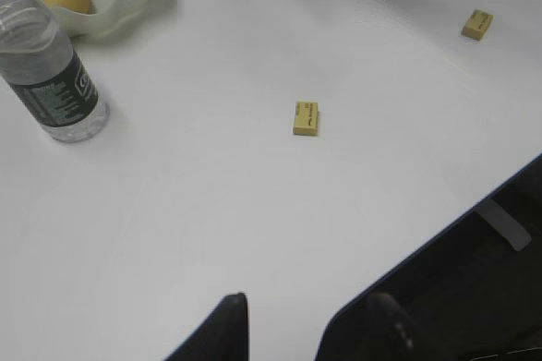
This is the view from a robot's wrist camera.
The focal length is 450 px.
Query: What planar nudge makes the fingers point straight at the eraser @ (307,110) in centimeters? Tell me briefly.
Result: The move is 0.6 centimeters to the right and 0.4 centimeters up.
Query: To get my fingers lined up with the bottle, which way and how far do I move sideways in centimeters? Tell me briefly.
Result: About 19.8 centimeters to the left, I think.
Query: In the direction the gripper is pointing, how far off is the bottle in centimeters? Tell me briefly.
Result: Roughly 26.3 centimeters.
Query: how far do the fingers have to go forward to get to the eraser @ (307,110)
Use centimeters. Tell me briefly.
Result: Roughly 32.4 centimeters.
